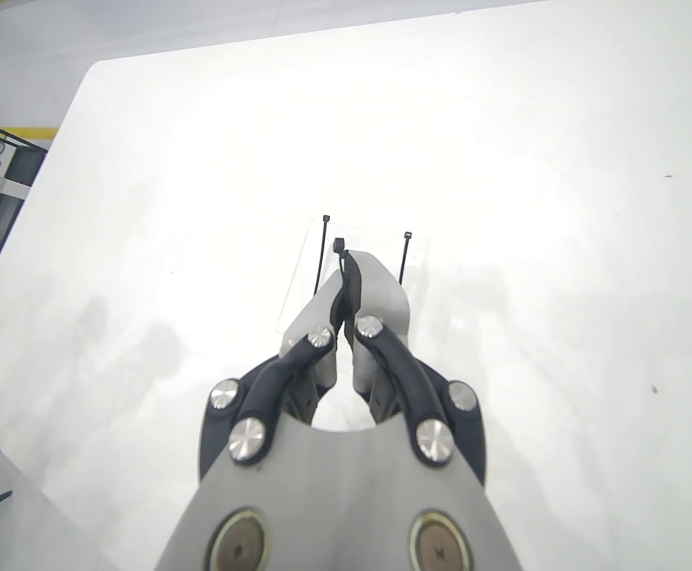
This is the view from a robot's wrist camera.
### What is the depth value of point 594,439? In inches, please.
6.0

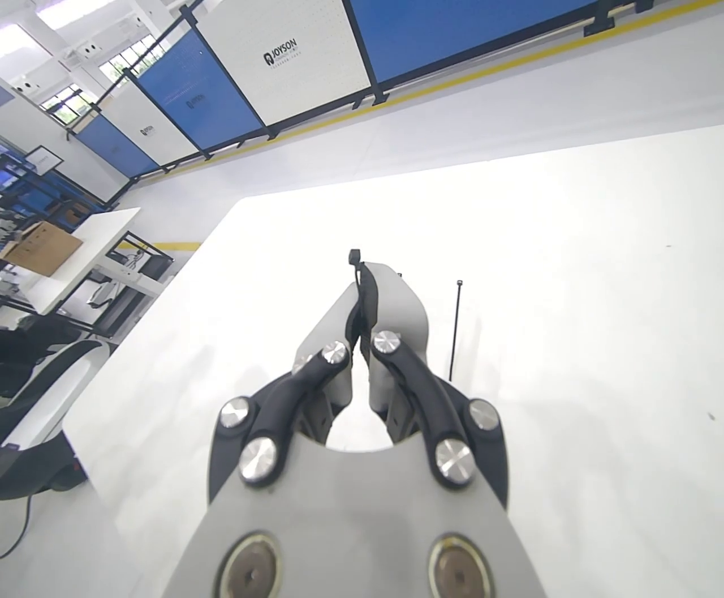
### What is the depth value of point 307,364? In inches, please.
3.1

